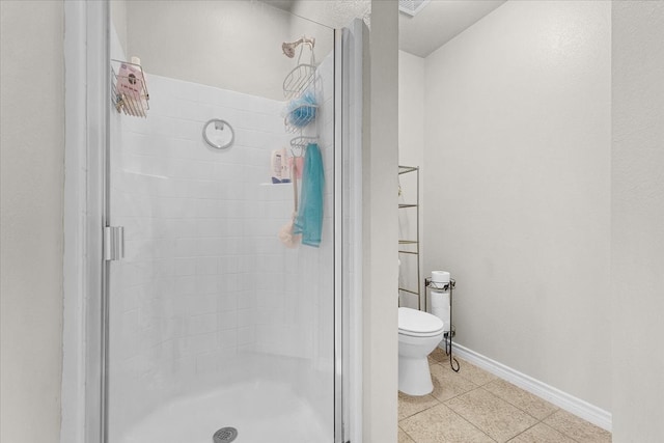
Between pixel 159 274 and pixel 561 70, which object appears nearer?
pixel 159 274

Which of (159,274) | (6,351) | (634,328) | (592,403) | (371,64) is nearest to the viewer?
(6,351)

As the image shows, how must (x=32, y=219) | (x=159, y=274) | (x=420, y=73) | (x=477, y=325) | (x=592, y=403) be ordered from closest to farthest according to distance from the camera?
(x=32, y=219) → (x=159, y=274) → (x=592, y=403) → (x=477, y=325) → (x=420, y=73)

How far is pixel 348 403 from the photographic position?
1104mm

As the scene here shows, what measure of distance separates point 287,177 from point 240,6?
2.39 ft

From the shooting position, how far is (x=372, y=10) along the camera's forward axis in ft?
3.54

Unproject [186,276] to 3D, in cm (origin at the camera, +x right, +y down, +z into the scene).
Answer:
(-67, 25, 135)

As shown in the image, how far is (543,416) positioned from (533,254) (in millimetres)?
906

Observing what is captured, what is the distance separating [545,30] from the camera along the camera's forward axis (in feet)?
5.85

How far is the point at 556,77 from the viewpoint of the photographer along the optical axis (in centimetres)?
173

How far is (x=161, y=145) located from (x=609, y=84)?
221cm

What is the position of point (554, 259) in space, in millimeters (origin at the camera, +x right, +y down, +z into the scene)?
(1330, 229, 1752)

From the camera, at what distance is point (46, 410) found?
0.63 m

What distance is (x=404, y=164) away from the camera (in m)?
2.54

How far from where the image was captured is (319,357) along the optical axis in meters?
1.24

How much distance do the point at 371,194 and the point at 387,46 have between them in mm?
558

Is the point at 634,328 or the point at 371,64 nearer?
the point at 634,328

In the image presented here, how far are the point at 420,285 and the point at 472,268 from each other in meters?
0.52

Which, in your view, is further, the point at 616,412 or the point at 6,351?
the point at 616,412

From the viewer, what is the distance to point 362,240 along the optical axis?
3.62 feet

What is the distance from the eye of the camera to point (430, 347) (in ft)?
5.73

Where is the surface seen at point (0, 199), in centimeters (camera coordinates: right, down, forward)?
(-57, -4, 50)

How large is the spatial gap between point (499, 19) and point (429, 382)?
248cm
